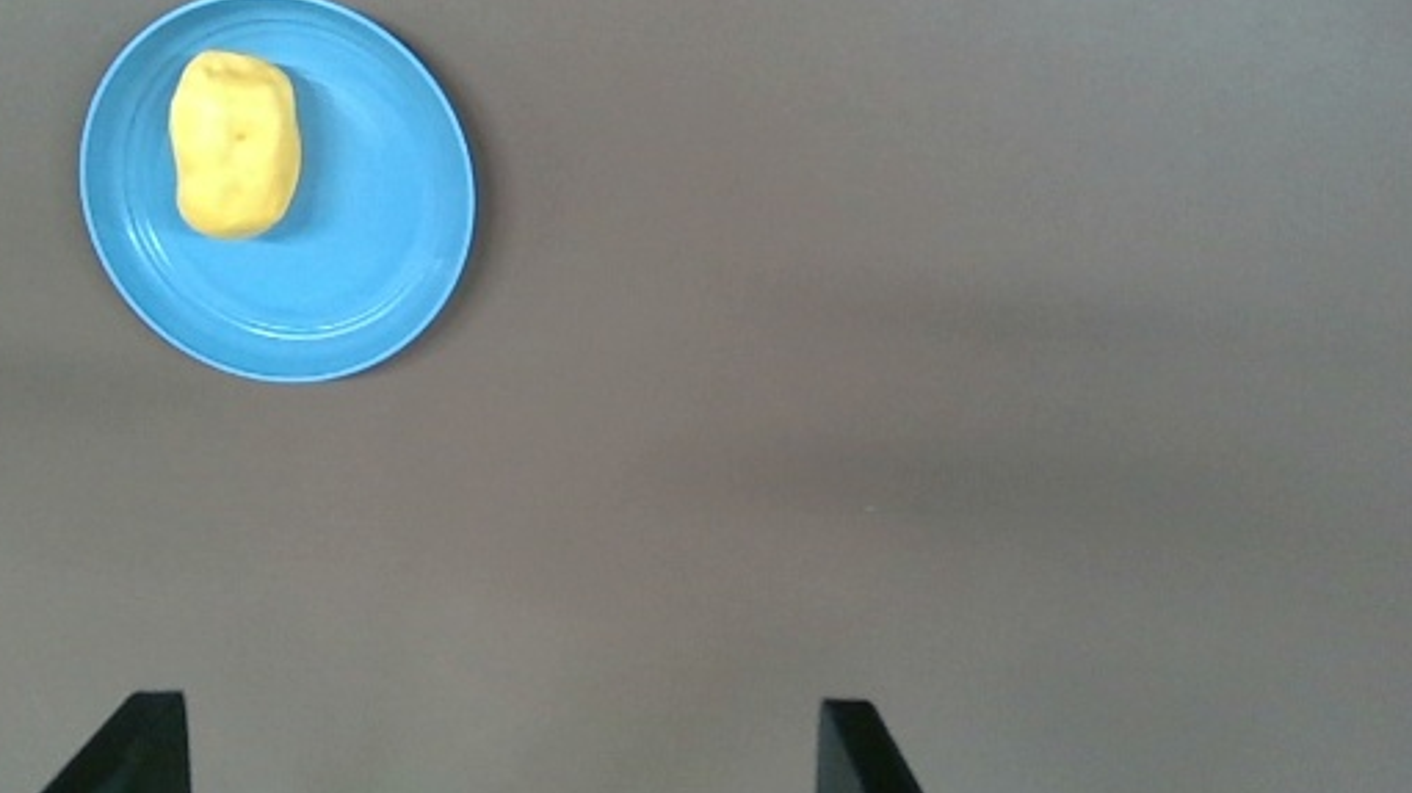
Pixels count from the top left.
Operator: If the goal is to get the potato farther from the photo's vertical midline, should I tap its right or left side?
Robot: Right.
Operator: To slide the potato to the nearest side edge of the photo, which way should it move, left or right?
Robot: Left.
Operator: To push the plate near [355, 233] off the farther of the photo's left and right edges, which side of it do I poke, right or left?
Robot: Left.
